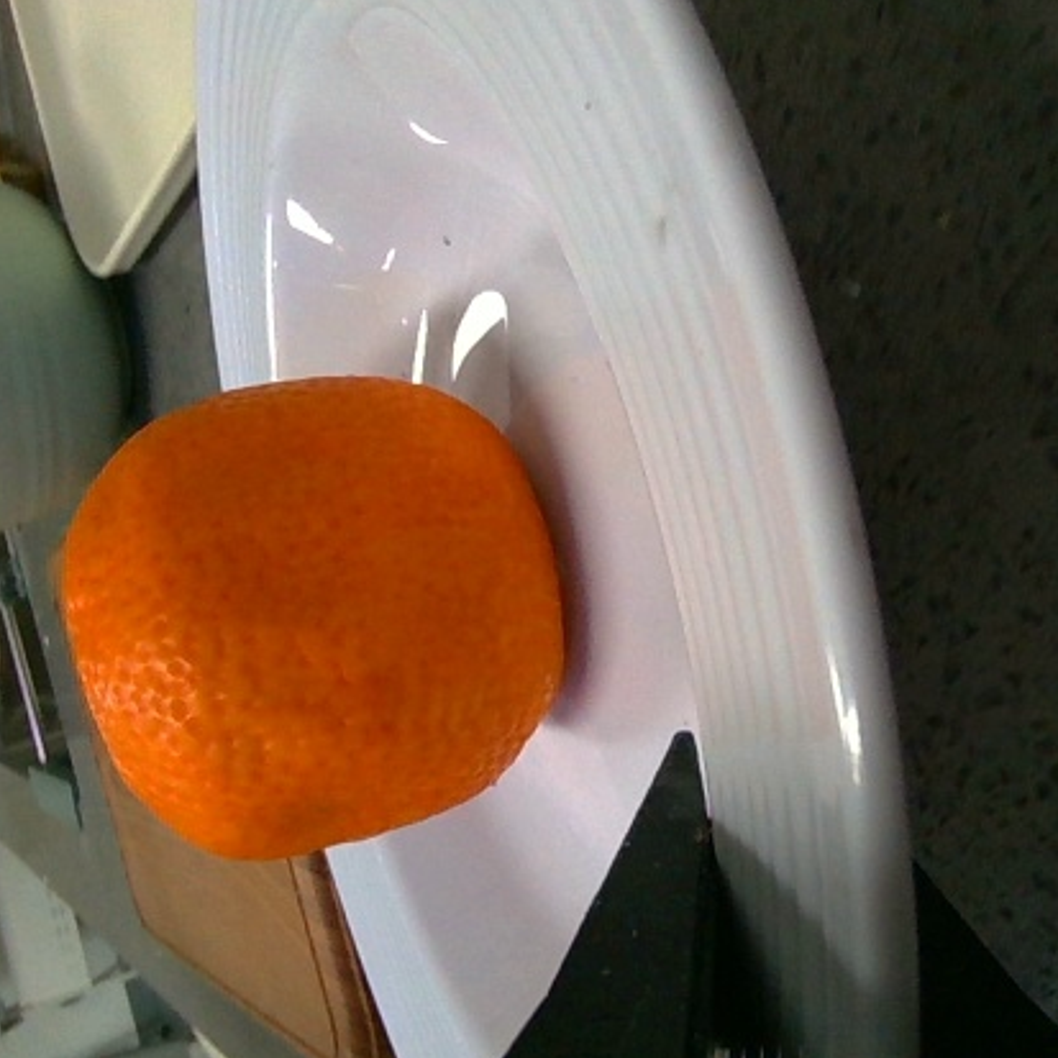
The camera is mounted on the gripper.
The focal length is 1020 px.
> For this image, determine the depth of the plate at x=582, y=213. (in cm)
7.5 centimeters, roughly.
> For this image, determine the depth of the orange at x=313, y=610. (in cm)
12.5 centimeters, roughly.
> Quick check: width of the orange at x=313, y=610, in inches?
Approximately 2.6 inches.
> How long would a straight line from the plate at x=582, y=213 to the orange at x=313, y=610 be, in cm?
Just about 7.0 centimeters.
